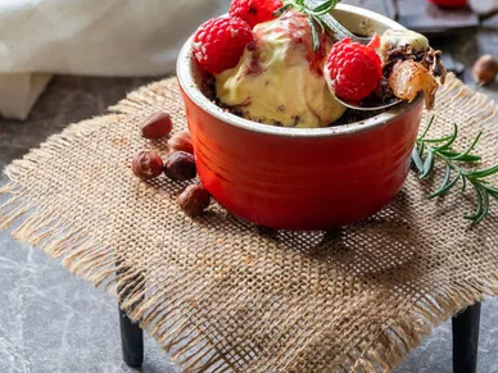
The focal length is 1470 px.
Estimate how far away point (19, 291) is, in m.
0.619
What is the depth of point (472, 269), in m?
0.536
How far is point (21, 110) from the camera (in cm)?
71.7
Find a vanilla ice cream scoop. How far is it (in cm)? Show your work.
Location: (281, 77)
Opposite edges: (243, 116), (326, 33)
Apparent size = √((326 - 243)² + (116 - 33)²) = 117 px
Physical size ≈ 4.2 cm
Distance from the camera = focal length × physical size / apparent size = 1470 × 4.2 / 117 = 52.8 cm
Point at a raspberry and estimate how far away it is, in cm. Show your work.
Location: (353, 69)
Opposite edges: (344, 39), (361, 99)
Apparent size = √((361 - 344)² + (99 - 39)²) = 62 px
Physical size ≈ 2.2 cm
Distance from the camera = focal length × physical size / apparent size = 1470 × 2.2 / 62 = 52.2 cm
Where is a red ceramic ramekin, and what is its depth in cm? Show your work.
Location: (302, 155)
Opposite edges: (197, 155), (410, 155)
Apparent size = 410 - 197 = 213 px
Physical size ≈ 7.6 cm
Distance from the camera = focal length × physical size / apparent size = 1470 × 7.6 / 213 = 52.5 cm
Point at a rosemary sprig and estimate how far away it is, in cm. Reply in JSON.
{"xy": [462, 173], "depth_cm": 56.9}
